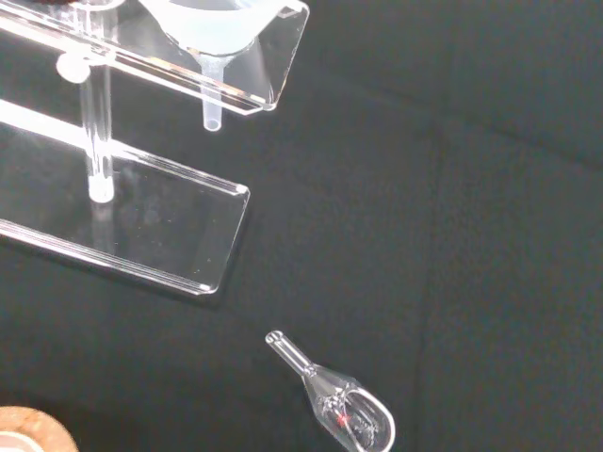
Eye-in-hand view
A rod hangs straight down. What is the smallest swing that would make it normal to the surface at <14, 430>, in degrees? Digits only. 35
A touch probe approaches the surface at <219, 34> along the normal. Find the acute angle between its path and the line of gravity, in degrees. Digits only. 79
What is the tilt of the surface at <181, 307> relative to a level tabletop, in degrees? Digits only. 0
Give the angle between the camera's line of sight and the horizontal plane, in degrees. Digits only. 56
